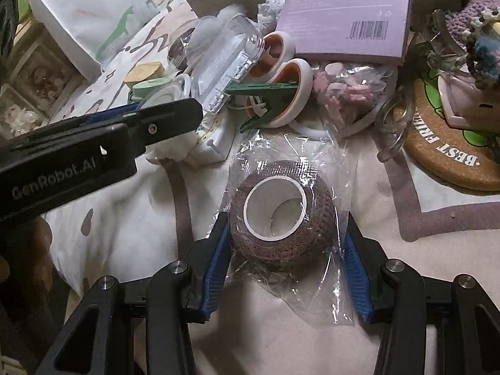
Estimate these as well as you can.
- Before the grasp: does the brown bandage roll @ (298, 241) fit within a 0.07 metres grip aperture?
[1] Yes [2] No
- 1
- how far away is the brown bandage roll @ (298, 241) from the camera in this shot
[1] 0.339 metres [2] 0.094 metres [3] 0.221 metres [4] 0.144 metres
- 2
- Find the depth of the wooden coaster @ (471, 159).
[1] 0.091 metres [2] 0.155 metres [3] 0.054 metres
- 1
